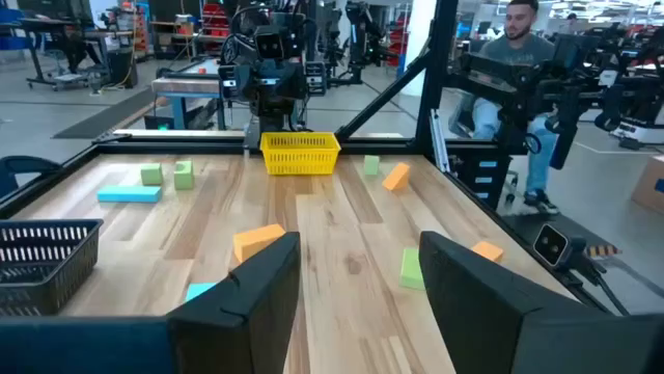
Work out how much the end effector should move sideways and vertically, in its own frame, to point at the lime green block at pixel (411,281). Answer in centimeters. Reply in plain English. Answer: Aligning the claw with the lime green block at pixel (411,281) in the end effector's frame takes 7.8 centimeters to the right and 17.7 centimeters down.
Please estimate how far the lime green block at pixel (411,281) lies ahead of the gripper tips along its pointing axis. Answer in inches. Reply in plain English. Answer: The approach depth from the fingertips to the lime green block at pixel (411,281) is about 9.2 inches.
